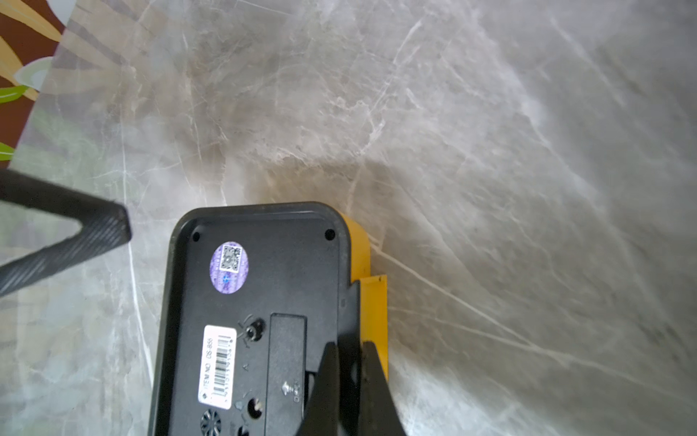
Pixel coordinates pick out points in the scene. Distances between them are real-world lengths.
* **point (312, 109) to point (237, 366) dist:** 14 cm
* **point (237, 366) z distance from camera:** 11 cm
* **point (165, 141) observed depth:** 22 cm
